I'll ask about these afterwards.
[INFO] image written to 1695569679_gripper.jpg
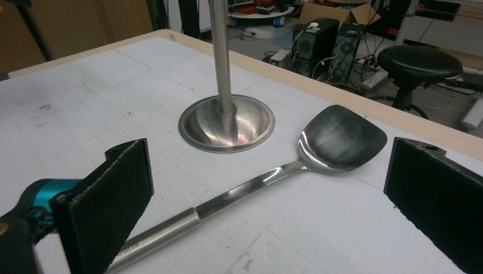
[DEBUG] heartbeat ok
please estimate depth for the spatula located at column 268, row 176 0.278 meters, roughly.
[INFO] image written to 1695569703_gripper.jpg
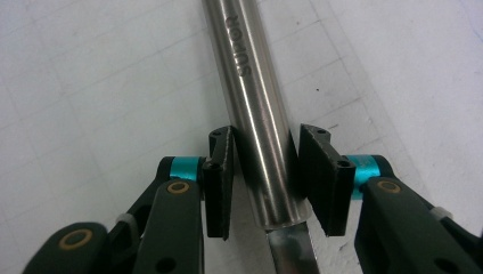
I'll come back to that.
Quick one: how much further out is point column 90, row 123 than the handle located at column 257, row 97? by 0.023 meters
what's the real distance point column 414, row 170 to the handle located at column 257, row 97 Best guess: 0.078 meters.
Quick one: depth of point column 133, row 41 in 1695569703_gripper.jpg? Roughly 0.114 meters from the viewpoint.
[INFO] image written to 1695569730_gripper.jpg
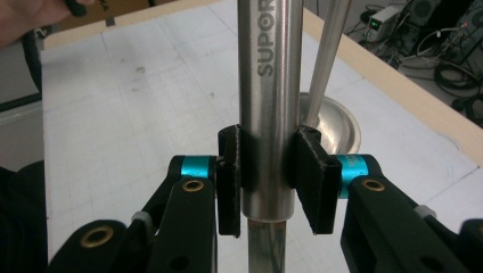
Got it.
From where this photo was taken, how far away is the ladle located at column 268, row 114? Roughly 0.087 meters from the viewpoint.
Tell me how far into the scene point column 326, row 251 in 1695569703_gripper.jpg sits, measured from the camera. That's 0.107 meters.
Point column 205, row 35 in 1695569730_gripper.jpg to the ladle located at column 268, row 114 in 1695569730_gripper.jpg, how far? Somewhere around 0.491 meters.
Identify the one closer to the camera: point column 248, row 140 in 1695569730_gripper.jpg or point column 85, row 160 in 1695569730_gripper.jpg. Point column 248, row 140 in 1695569730_gripper.jpg is the nearer one.
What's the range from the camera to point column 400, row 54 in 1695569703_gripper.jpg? The camera is 0.110 meters from point column 400, row 54 in 1695569703_gripper.jpg.
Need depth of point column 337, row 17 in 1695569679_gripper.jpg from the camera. Approximately 2.306 meters.
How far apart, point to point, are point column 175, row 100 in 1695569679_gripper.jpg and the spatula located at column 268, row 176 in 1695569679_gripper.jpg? 0.237 meters or so.
